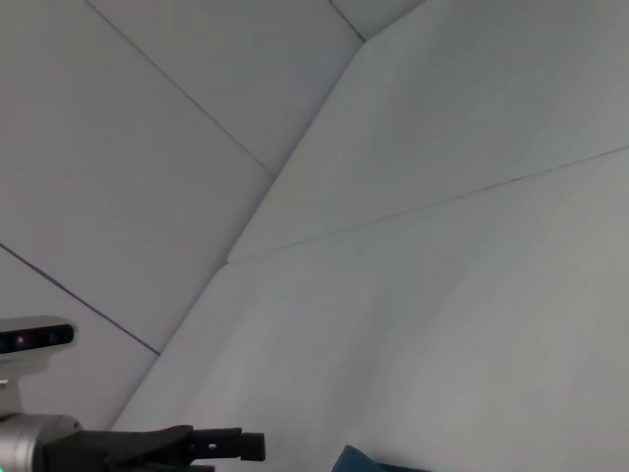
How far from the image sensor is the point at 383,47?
112.4 cm

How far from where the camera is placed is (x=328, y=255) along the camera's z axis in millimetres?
721

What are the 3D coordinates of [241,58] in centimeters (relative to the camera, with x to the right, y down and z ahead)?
(-14.3, -32.9, 109.3)

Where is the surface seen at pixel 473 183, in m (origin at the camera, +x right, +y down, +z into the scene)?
(0.149, -0.054, 0.580)

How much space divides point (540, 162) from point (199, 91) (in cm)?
68.1

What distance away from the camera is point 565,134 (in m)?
0.521

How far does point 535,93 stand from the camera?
604mm

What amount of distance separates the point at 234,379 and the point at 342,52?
777 millimetres

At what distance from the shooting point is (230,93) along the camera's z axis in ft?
3.525

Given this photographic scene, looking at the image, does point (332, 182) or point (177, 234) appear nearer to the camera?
point (332, 182)

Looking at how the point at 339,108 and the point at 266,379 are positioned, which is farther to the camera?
the point at 339,108

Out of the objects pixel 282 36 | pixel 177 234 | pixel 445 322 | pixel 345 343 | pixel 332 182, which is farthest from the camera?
pixel 282 36

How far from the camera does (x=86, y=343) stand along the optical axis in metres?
0.897

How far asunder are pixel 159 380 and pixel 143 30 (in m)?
0.562

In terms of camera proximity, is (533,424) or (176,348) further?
(176,348)

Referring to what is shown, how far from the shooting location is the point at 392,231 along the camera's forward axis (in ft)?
2.090

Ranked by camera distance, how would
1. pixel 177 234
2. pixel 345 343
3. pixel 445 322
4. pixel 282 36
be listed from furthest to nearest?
1. pixel 282 36
2. pixel 177 234
3. pixel 345 343
4. pixel 445 322

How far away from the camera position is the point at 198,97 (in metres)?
1.036

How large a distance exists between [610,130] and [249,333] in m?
0.464

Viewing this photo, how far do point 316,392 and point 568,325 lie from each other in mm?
244

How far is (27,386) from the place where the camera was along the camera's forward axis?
84.5 centimetres

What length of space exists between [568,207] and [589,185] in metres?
0.023

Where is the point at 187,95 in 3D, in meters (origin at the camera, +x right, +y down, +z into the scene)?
(-0.227, -0.245, 1.026)
